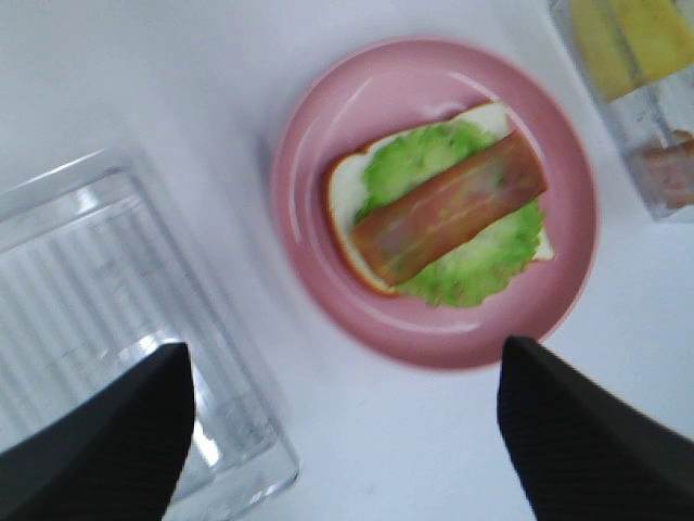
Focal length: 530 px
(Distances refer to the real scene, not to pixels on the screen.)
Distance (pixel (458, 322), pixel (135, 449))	28 cm
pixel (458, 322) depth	34 cm
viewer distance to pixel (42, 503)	6 cm
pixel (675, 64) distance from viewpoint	31 cm
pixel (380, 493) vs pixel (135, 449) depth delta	25 cm
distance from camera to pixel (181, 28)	32 cm
